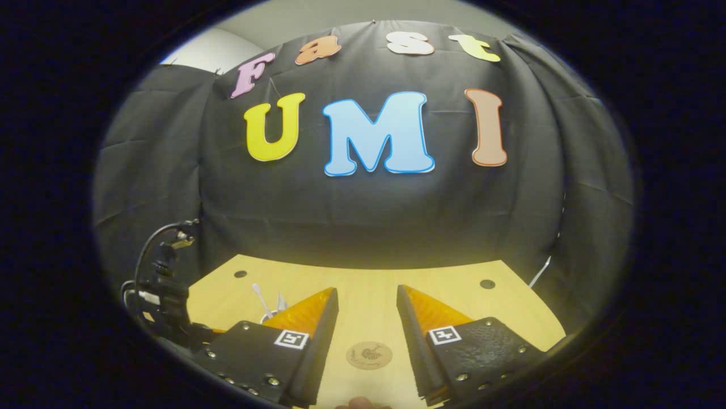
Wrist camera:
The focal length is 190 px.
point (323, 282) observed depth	0.442 meters
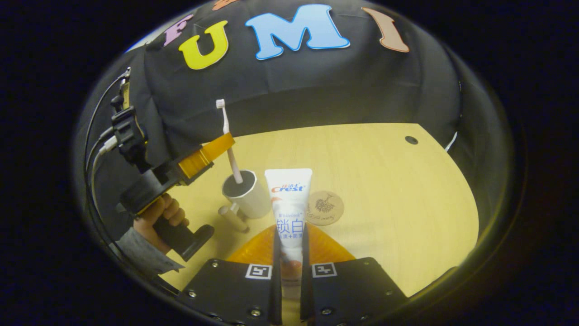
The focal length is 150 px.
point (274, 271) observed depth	0.065 meters
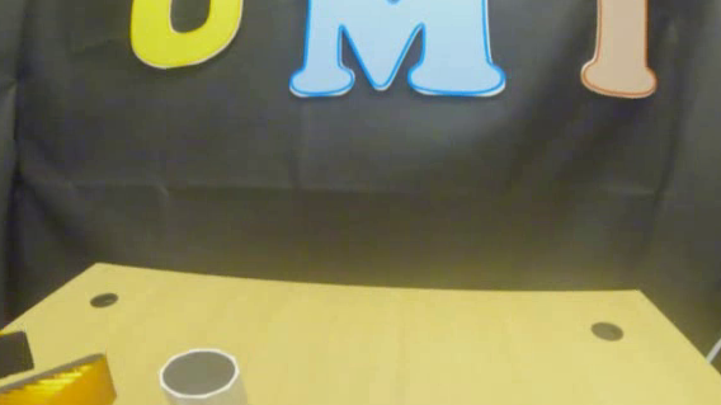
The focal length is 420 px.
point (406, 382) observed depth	0.364 meters
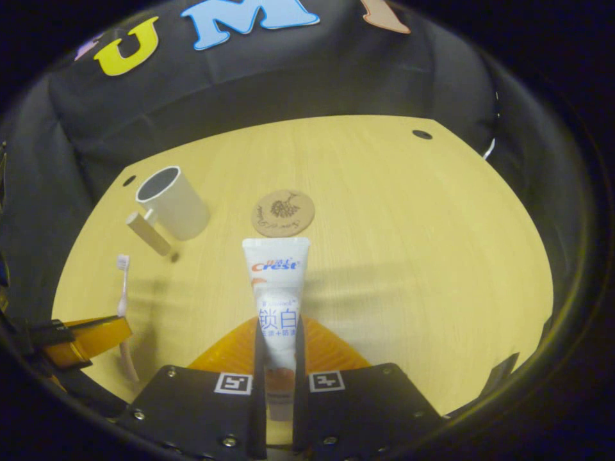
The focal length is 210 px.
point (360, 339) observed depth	0.148 meters
